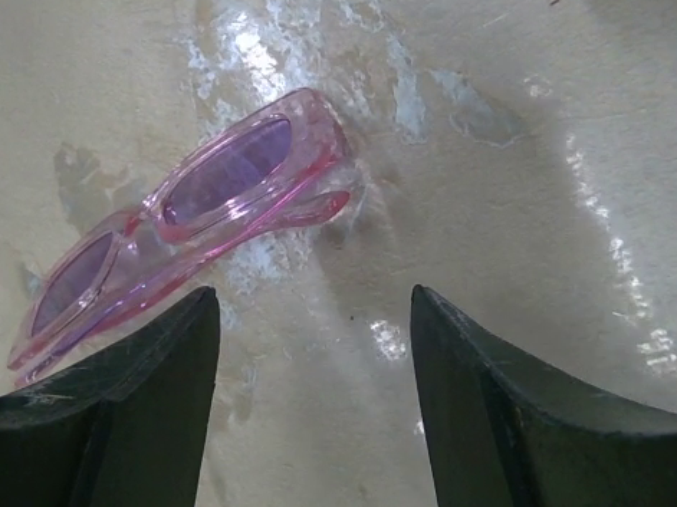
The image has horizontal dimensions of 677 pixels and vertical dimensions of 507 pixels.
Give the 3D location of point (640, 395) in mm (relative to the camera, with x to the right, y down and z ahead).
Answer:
(92, 43, 175)

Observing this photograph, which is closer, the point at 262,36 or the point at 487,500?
the point at 487,500

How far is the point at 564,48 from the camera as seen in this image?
0.16 meters

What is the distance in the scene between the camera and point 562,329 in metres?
0.18

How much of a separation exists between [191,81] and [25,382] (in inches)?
5.96

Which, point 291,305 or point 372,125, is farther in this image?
point 291,305

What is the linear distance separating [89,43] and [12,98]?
43mm

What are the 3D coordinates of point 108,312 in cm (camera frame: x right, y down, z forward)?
(-9.2, 2.3, 22.3)

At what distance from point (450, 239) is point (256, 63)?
0.09 metres

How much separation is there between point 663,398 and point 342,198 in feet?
0.38

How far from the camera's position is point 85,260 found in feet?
0.73

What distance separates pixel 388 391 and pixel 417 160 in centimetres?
7.9

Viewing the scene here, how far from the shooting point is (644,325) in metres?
0.17

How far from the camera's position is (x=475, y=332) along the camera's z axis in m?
0.11

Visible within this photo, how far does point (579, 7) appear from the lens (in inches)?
6.24

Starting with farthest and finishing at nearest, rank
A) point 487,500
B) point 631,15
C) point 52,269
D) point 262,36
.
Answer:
1. point 52,269
2. point 262,36
3. point 631,15
4. point 487,500

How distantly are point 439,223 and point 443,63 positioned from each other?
0.161 feet

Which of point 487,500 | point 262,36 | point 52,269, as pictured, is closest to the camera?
point 487,500

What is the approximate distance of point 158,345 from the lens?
10.0 cm

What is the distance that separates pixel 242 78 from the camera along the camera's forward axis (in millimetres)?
190

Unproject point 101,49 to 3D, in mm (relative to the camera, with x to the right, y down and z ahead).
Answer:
(-88, -75, 202)

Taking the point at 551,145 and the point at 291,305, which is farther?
the point at 291,305

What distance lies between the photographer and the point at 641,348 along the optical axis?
172 mm
